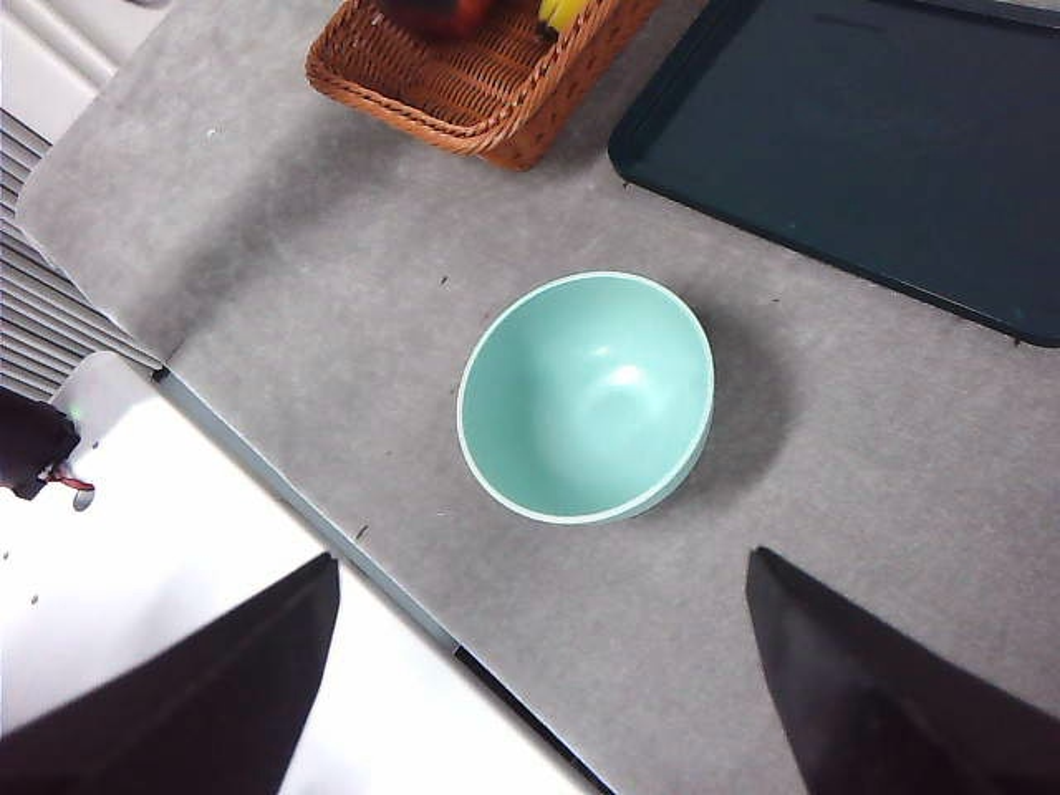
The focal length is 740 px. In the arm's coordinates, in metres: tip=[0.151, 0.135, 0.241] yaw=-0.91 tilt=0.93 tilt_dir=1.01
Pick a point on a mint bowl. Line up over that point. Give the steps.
Mint bowl: at (588, 398)
Where the gripper would land: (763, 703)
Offset right in the image ≈ -0.065 m
Offset up in the image ≈ 0.142 m
Image right, in the arm's axes = (cos(yaw), sin(yaw)) = (cos(-0.91), sin(-0.91)) = (0.614, -0.790)
Image up, in the arm's axes = (-sin(yaw), cos(yaw)) = (0.790, 0.614)
Move = offset right · image right + offset up · image up = -0.065 · (0.614, -0.790) + 0.142 · (0.790, 0.614) = (0.072, 0.139) m
Target = tip + move = (0.151, 0.135) + (0.072, 0.139) = (0.223, 0.274) m
Length of the move = √(0.072² + 0.139²) = 0.157 m
Already lined up (within 0.02 m)? 0.157 ≥ 0.02, so no
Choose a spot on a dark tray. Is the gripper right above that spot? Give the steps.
Dark tray: at (860, 134)
Where the gripper would land: (763, 703)
Offset right in the image ≈ 0.082 m
Offset up in the image ≈ 0.265 m
Image right, in the arm's axes = (cos(yaw), sin(yaw)) = (cos(-0.91), sin(-0.91)) = (0.614, -0.790)
Image up, in the arm's axes = (-sin(yaw), cos(yaw)) = (0.790, 0.614)
Move = offset right · image right + offset up · image up = 0.082 · (0.614, -0.790) + 0.265 · (0.790, 0.614) = (0.260, 0.098) m
Target = tip + move = (0.151, 0.135) + (0.260, 0.098) = (0.411, 0.233) m
Length of the move = √(0.260² + 0.098²) = 0.278 m
Lined up (within 0.02 m)? 0.278 ≥ 0.02, so no
